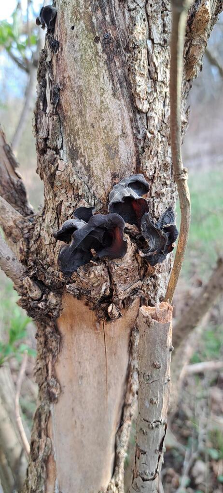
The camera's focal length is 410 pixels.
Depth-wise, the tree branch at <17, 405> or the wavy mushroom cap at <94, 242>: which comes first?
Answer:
the wavy mushroom cap
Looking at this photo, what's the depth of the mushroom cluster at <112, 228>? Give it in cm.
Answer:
approx. 29.7 centimetres
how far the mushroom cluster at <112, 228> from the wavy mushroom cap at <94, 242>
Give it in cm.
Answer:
approx. 1.8 centimetres
